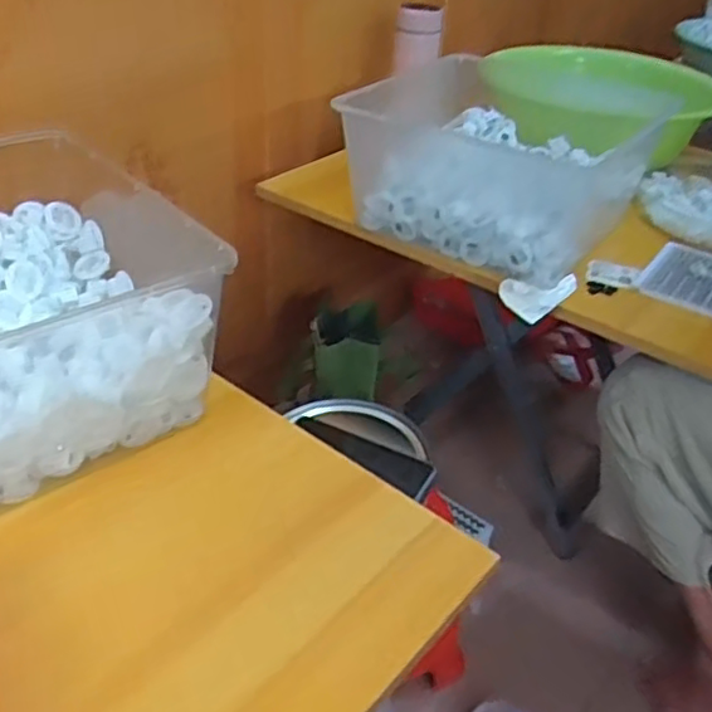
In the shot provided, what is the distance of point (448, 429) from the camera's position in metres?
1.353

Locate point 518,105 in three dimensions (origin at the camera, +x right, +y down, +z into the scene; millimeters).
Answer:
(234, -361, 1076)

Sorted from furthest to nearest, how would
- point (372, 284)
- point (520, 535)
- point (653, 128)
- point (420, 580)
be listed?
point (372, 284) → point (520, 535) → point (653, 128) → point (420, 580)

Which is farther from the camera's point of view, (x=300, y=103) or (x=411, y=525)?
(x=300, y=103)

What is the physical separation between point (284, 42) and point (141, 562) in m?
0.739

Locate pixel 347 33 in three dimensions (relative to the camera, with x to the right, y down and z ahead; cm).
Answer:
(-1.1, -44.3, 102.7)

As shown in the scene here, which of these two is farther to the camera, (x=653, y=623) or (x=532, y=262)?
(x=653, y=623)

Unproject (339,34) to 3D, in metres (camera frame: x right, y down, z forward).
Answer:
(-0.023, -0.439, 1.021)

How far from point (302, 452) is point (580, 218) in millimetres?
414

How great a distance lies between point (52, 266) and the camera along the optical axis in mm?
645

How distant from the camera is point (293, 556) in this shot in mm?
489

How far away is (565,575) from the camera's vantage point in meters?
1.063

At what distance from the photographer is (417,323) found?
1.500 m

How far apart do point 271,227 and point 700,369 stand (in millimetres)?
645

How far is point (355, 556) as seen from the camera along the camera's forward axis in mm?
489

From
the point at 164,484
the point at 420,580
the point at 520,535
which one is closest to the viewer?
the point at 420,580

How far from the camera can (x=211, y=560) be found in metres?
0.487

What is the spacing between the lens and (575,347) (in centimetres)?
133.6

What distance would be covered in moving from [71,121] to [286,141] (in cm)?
32.8

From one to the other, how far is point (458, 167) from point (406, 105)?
19.1cm

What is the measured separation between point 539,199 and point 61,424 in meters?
0.521

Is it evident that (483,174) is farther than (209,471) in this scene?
Yes

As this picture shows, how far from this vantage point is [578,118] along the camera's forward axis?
0.973 meters
